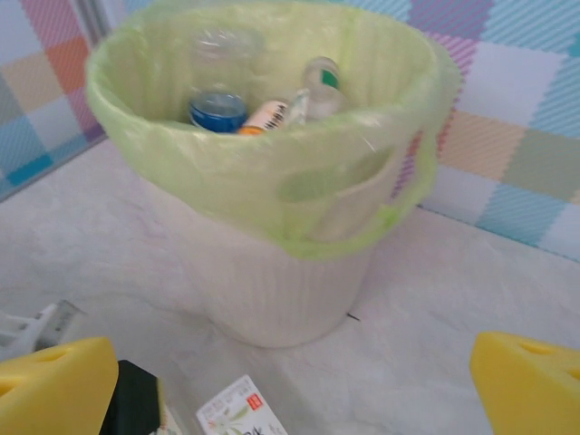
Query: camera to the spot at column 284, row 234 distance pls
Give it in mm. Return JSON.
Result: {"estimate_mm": 234}
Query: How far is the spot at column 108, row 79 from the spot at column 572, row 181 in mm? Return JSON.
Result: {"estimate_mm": 536}
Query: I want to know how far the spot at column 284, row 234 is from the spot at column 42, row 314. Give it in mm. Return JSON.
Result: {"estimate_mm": 210}
